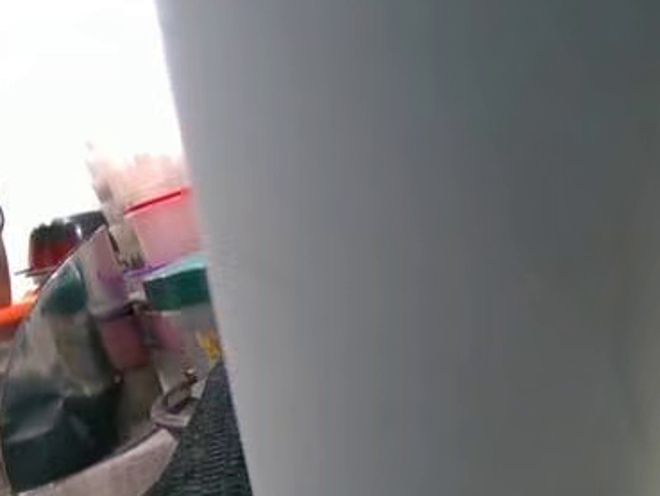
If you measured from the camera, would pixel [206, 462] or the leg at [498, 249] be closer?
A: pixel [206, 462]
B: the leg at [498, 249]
B
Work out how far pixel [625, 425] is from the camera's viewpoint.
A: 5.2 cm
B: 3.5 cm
A
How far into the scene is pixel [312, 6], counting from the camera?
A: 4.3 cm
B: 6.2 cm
A
